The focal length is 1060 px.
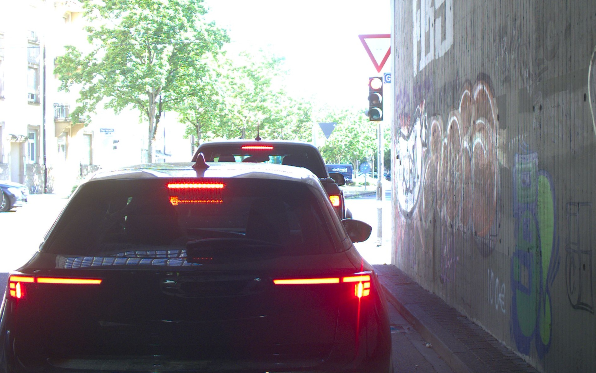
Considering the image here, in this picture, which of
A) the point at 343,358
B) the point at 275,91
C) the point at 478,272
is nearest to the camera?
the point at 343,358

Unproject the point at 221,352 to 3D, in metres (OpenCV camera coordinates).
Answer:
(-0.31, 0.69, 4.34)

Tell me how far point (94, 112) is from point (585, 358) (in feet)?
176

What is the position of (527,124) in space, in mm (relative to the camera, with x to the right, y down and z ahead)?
(1722, -430, 7917)

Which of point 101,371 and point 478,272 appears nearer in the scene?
point 101,371

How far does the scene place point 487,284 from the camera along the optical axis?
30.9 feet

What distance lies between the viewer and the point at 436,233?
40.4 feet

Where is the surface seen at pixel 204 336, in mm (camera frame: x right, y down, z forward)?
(-372, 617, 4312)

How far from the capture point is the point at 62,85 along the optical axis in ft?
202

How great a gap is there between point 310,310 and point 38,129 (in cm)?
5633

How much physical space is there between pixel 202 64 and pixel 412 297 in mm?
45511

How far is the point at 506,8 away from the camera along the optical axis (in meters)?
8.62

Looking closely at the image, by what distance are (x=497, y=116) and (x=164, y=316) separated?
5381 mm

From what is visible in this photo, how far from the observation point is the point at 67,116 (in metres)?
62.1

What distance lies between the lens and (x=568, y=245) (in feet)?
22.3

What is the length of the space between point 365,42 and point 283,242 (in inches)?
595

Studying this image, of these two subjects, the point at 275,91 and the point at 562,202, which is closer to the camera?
the point at 562,202

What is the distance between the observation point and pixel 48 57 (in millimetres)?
60004

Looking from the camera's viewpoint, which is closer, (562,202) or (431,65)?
(562,202)

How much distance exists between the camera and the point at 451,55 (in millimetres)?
11322

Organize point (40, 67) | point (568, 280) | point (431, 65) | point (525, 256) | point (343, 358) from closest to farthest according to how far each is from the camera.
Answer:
point (343, 358) < point (568, 280) < point (525, 256) < point (431, 65) < point (40, 67)

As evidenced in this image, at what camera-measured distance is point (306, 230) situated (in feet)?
15.4

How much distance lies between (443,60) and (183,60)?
4638 centimetres
